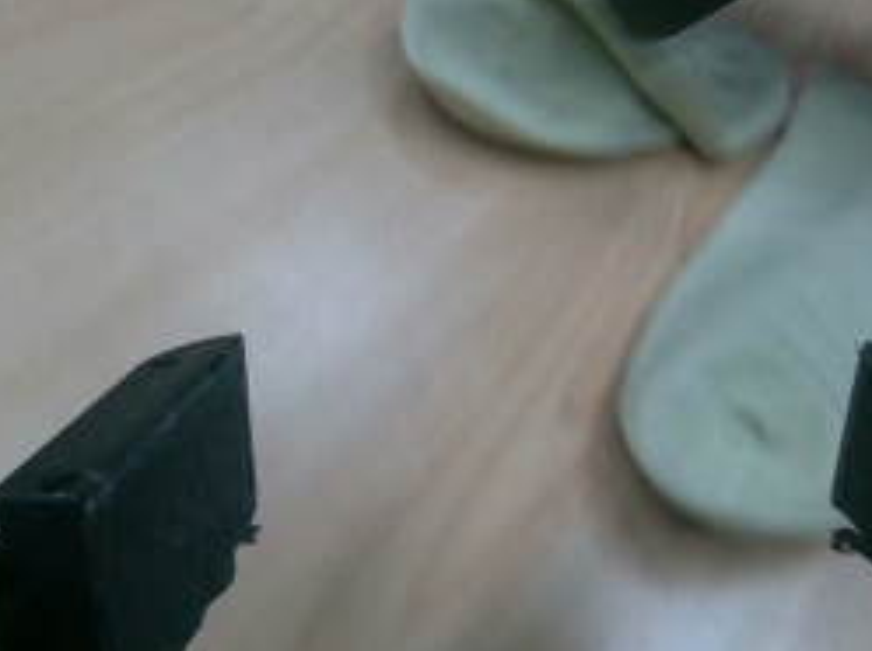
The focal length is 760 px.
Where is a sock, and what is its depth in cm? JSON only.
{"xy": [516, 68], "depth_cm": 20.2}
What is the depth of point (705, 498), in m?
0.140
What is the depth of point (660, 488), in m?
0.138
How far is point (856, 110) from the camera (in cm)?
23.2
